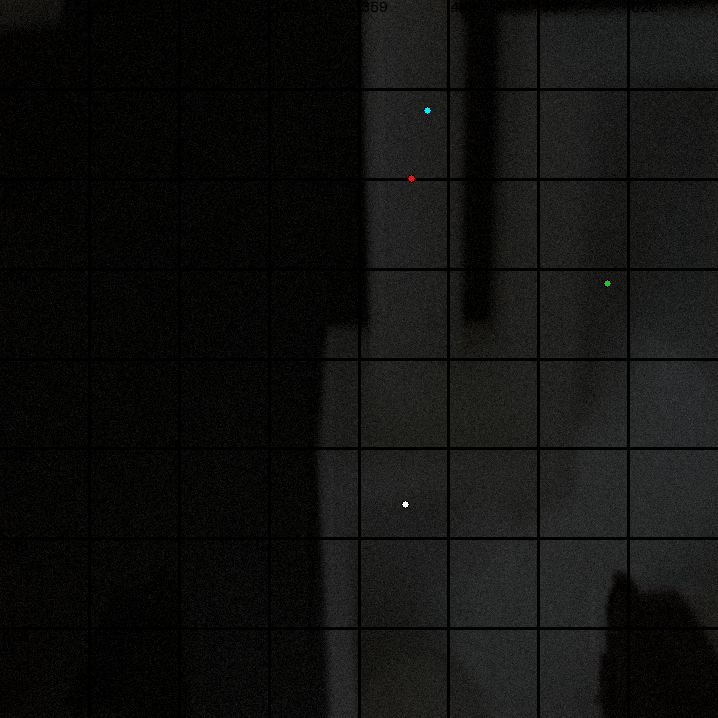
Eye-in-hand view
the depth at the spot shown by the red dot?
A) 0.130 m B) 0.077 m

B

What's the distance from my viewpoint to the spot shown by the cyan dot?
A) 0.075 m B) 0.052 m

A

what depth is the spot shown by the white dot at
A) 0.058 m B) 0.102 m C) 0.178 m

B

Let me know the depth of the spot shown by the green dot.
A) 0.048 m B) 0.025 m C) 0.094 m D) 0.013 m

C

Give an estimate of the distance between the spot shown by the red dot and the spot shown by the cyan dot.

0.006 m.

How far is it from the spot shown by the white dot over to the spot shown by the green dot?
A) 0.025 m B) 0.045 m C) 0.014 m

B

